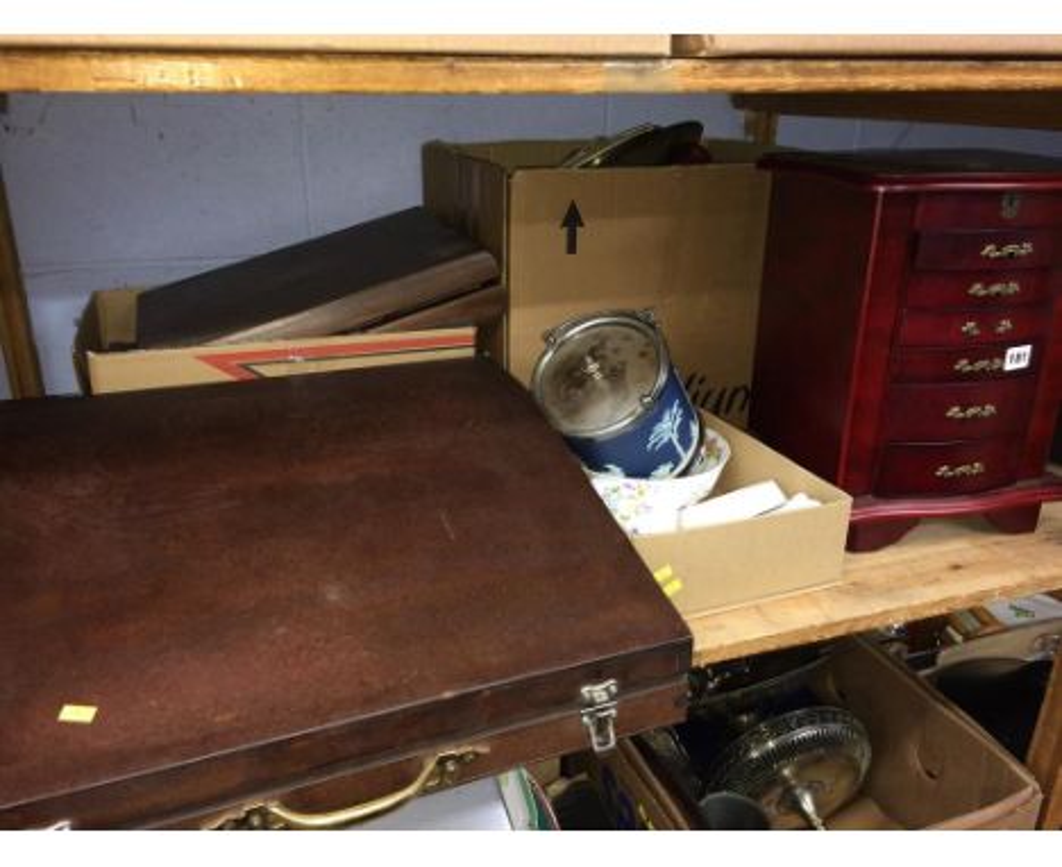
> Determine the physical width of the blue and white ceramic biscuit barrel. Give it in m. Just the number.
0.12
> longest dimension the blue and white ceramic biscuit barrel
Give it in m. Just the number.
0.18
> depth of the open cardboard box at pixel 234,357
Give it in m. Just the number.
1.22
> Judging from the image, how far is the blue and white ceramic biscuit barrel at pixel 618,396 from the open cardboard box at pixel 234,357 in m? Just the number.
0.36
